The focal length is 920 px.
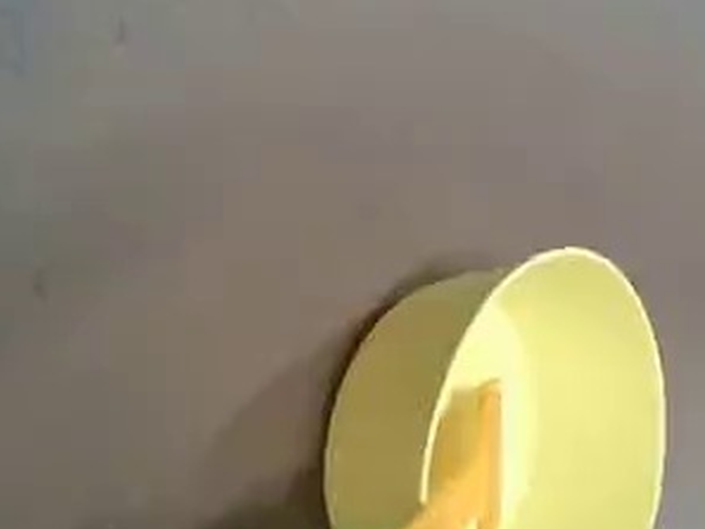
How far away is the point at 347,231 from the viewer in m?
0.244

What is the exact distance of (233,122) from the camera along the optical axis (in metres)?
0.218

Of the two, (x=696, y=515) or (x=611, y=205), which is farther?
(x=696, y=515)

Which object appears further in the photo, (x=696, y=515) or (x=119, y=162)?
(x=696, y=515)

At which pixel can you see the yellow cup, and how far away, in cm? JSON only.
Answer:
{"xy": [585, 418], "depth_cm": 29.0}

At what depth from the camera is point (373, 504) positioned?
215 mm

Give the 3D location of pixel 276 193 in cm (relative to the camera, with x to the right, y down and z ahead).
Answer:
(-1.8, -1.7, 22.7)

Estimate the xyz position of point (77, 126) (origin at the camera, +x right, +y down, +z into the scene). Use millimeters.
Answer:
(-55, -27, 190)

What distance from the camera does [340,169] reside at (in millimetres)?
242

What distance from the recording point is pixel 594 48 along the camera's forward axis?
333mm

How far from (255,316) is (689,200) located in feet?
0.798

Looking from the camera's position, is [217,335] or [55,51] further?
[217,335]

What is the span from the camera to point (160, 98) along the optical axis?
20.4 centimetres

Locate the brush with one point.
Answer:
(447, 496)

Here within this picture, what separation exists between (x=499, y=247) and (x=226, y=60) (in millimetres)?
115

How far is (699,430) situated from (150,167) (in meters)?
0.303

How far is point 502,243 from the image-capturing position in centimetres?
29.4

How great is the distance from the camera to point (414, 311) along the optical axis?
235 mm

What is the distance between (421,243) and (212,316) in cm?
7.6
